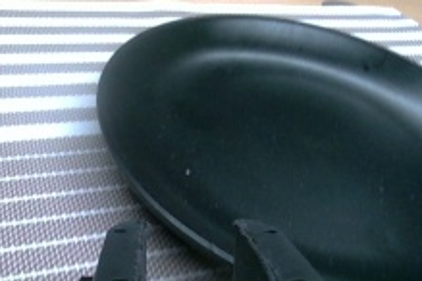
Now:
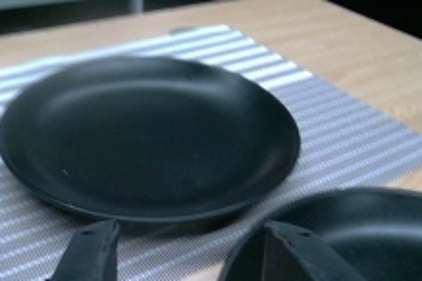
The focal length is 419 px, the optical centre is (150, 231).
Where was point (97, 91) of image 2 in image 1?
[239, 59]
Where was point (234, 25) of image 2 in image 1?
[405, 11]
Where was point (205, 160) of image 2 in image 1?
[396, 201]
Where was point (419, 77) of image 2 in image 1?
out of view
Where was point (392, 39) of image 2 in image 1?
out of view
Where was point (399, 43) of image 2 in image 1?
out of view
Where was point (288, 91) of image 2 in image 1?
out of view
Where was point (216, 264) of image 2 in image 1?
out of view
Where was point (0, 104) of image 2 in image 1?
[100, 49]
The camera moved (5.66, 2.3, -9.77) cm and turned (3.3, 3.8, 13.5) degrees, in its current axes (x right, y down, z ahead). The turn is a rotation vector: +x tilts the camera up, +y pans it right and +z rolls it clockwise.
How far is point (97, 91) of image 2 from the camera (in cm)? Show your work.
Match in image 1: (239, 59)
Lens distortion: small
With the camera's turn undone = (239, 59) rotated by (-3.3, -3.8, -13.5) degrees = (171, 76)
Disparity in x = 171 − 97 = 74 px
Pixels from centre = 171 − 150 = 21 px
Depth = (focal length × move right − pixels from centre × move ahead) ÷ disparity = (419 × 5.66 − 21 × (-9.77)) ÷ 74 = (2371.54 − (-205.17)) ÷ 74 = 2576.71 ÷ 74 = 34.8 cm
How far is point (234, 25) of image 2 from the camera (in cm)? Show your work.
Match in image 1: (405, 11)
Lens distortion: small
With the camera's turn undone = (405, 11) rotated by (-3.3, -3.8, -13.5) degrees = (310, 1)
Disparity in x = 310 − 234 = 76 px
Pixels from centre = 310 − 150 = 160 px
Depth = (focal length × move right − pixels from centre × move ahead) ÷ disparity = (419 × 5.66 − 160 × (-9.77)) ÷ 76 = (2371.54 − (-1563.2)) ÷ 76 = 3934.74 ÷ 76 = 51.8 cm
